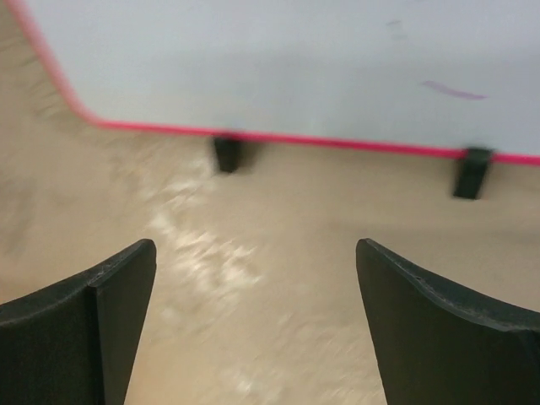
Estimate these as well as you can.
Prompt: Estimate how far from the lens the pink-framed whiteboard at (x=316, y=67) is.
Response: 19.6 cm

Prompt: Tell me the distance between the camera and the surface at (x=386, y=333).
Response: 11.7 cm

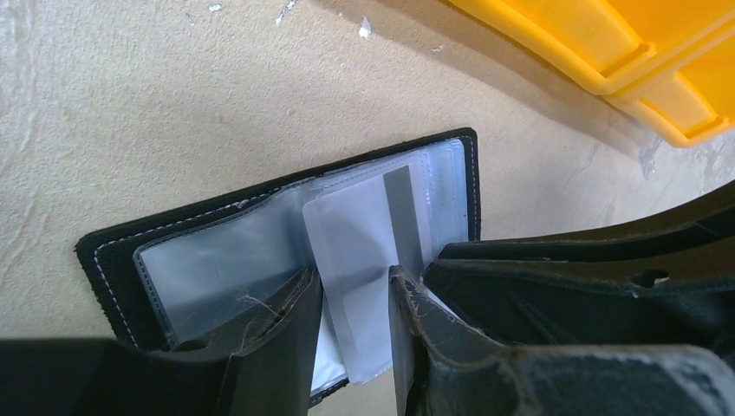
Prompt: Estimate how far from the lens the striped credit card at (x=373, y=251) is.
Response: 15.2 cm

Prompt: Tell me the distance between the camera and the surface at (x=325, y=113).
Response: 14.0 cm

